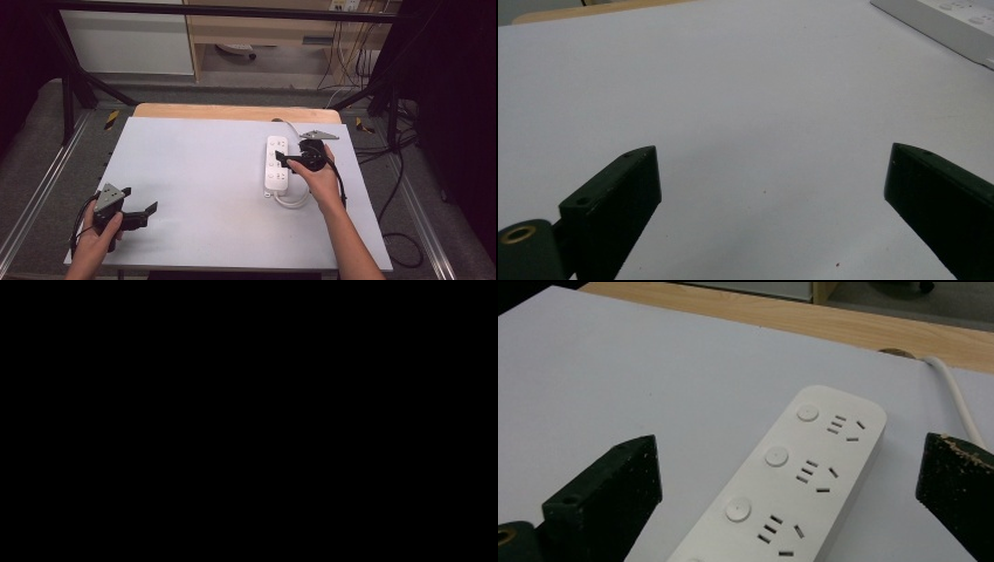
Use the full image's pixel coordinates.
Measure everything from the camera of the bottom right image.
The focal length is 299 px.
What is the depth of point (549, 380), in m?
0.336
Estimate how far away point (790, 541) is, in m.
0.161
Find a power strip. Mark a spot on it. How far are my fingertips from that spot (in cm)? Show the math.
Where the fingertips would meet: at (790, 451), depth: about 11.2 cm
Power strip: at (779, 502), depth: about 17.6 cm
Forward = object depth - fingertip depth = 17.6 - 11.2 = 6.4 cm
Right of the fingertips: about -0.2 cm
Down from the fingertips: about 3.4 cm
Straight-line distance = sqrt(forward^2 + right^2 + down^2) = sqrt(6.4^2 + (-0.2)^2 + 3.4^2) = 7.2 cm
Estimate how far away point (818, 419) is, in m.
0.213
